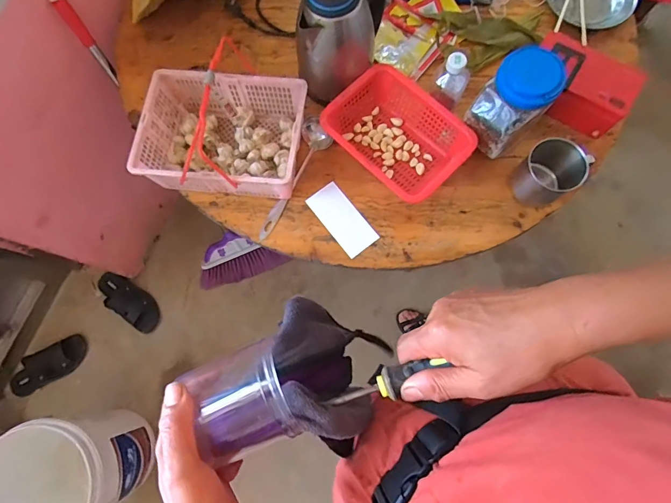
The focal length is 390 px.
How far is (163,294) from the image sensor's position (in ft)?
4.48

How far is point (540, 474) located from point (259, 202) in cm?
66.2

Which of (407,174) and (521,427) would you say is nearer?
(521,427)

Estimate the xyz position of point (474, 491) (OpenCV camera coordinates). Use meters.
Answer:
(0.079, 0.137, 0.224)

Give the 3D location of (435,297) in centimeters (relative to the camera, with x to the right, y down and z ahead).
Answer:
(35.6, 16.4, 140.1)

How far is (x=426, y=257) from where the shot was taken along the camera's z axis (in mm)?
746

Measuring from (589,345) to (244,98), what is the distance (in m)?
0.73

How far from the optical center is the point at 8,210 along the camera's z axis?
2.854 ft

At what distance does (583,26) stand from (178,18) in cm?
86.6

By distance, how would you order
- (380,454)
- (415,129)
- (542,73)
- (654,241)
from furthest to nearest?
(654,241), (415,129), (542,73), (380,454)

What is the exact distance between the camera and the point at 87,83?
3.028 ft

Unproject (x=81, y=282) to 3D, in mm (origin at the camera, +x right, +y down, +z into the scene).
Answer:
(-900, 110, 1392)

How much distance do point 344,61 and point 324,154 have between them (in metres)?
0.17

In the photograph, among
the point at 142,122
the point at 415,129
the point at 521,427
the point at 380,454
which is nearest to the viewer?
the point at 521,427

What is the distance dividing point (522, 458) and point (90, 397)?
1.64 metres

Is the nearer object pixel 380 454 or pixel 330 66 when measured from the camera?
pixel 380 454

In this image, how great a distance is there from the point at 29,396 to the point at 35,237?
705mm

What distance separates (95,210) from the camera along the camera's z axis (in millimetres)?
1103

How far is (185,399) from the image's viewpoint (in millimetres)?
293

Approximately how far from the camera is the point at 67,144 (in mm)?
947

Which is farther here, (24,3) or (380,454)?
(24,3)

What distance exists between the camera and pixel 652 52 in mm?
1466

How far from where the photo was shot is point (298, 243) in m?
0.75
